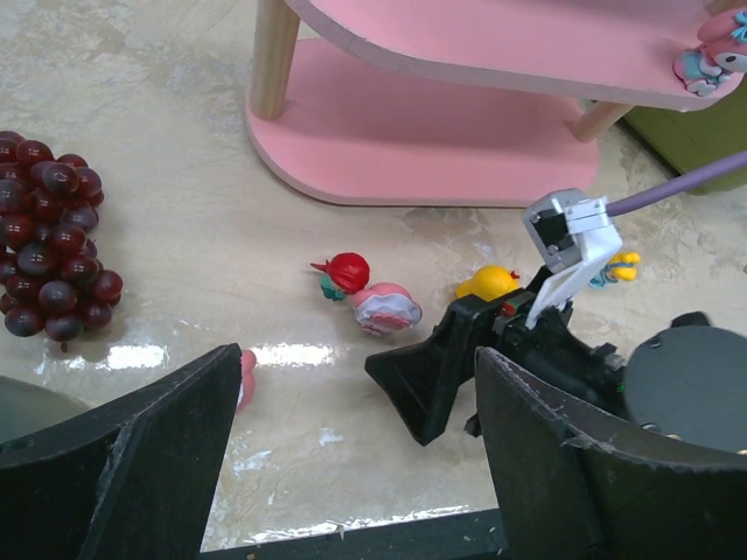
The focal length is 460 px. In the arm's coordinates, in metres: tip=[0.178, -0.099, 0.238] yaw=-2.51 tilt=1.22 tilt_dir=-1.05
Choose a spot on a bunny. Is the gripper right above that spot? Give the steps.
Bunny: at (704, 67)
Where the gripper would land: (279, 415)
Gap right in the image ≈ 0.249 m
Gap up in the image ≈ 0.222 m
Image right, in the arm's axes = (cos(yaw), sin(yaw)) = (cos(-2.51), sin(-2.51)) = (-0.807, -0.590)
Image up, in the arm's axes = (-sin(yaw), cos(yaw)) = (0.590, -0.807)
Move = gap right × image right + gap up × image up = 0.249 × (-0.807, -0.590) + 0.222 × (0.590, -0.807) = (-0.070, -0.326) m
Goal = tip + move = (0.178, -0.099) + (-0.070, -0.326) = (0.108, -0.425) m
Length of the move = √((-0.070)² + (-0.326)²) = 0.333 m
Lined up (within 0.02 m)? 0.333 ≥ 0.02, so no
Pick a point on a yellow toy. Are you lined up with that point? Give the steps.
Yellow toy: at (491, 282)
Where the gripper would land: (279, 415)
Gap right in the image ≈ 0.166 m
Gap up in the image ≈ 0.110 m
Image right, in the arm's axes = (cos(yaw), sin(yaw)) = (cos(-2.51), sin(-2.51)) = (-0.807, -0.590)
Image up, in the arm's axes = (-sin(yaw), cos(yaw)) = (0.590, -0.807)
Move = gap right × image right + gap up × image up = 0.166 × (-0.807, -0.590) + 0.110 × (0.590, -0.807) = (-0.069, -0.187) m
Goal = tip + move = (0.178, -0.099) + (-0.069, -0.187) = (0.109, -0.286) m
Length of the move = √((-0.069)² + (-0.187)²) = 0.199 m
Lined up (within 0.02 m)? 0.199 ≥ 0.02, so no
